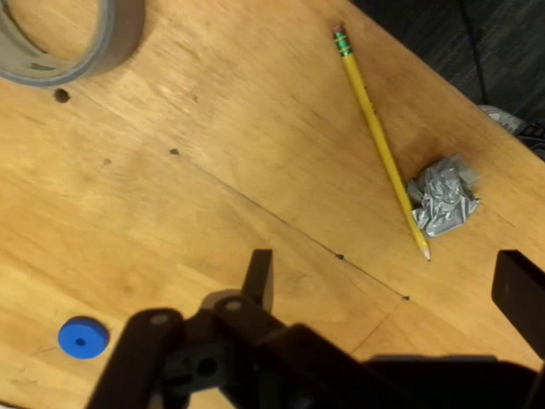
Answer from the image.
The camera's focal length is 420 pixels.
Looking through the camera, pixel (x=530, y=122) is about 40.8 inches away.
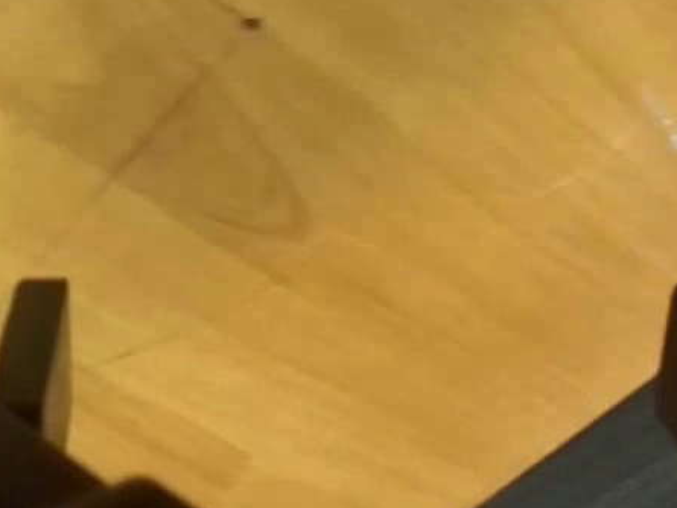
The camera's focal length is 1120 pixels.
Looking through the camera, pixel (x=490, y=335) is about 17.7 inches away.
